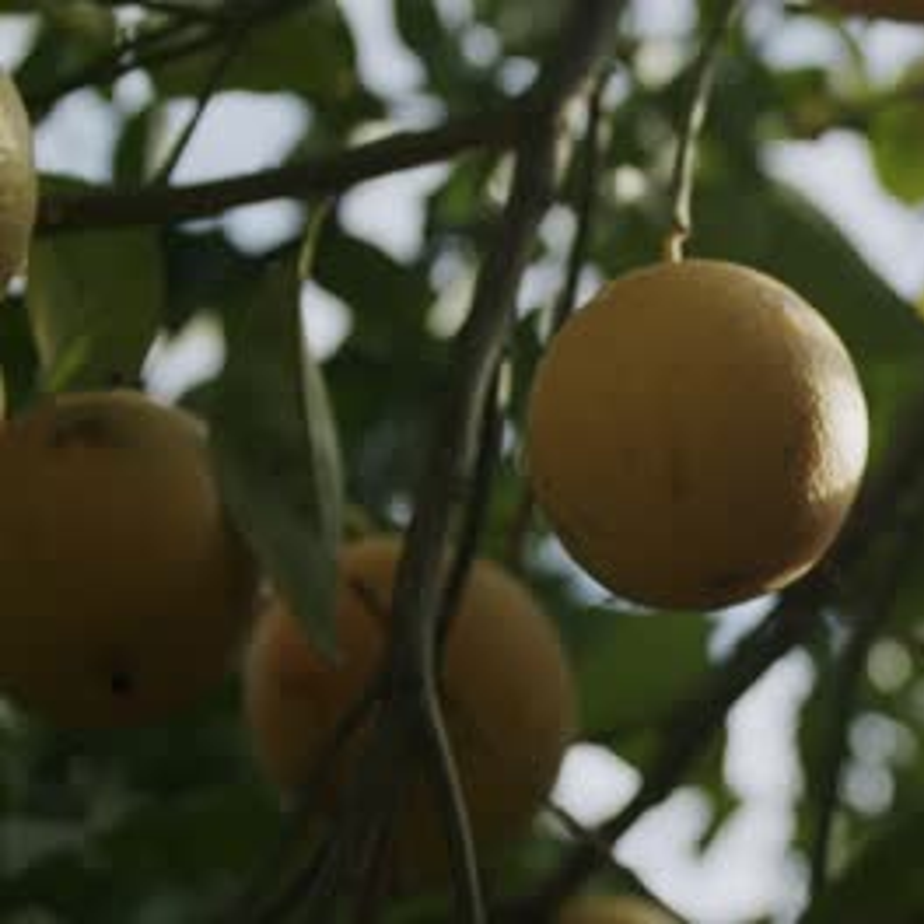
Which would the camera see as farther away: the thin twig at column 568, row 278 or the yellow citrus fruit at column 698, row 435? the thin twig
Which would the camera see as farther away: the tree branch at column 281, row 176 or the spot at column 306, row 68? the spot at column 306, row 68
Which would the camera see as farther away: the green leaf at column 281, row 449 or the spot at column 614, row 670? the spot at column 614, row 670
